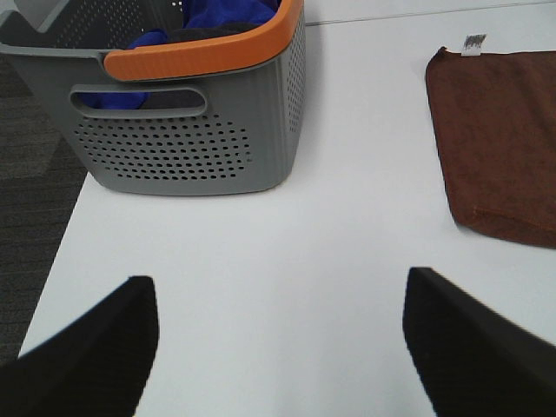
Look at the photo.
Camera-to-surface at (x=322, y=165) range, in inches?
19.3 inches

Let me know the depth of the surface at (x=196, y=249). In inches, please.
17.0 inches

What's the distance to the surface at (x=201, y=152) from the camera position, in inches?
16.2 inches

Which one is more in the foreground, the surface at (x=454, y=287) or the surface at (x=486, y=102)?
the surface at (x=454, y=287)

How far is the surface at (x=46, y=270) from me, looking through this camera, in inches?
50.5 inches

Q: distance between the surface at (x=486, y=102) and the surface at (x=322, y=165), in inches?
8.7 inches

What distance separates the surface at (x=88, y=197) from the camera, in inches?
19.5 inches

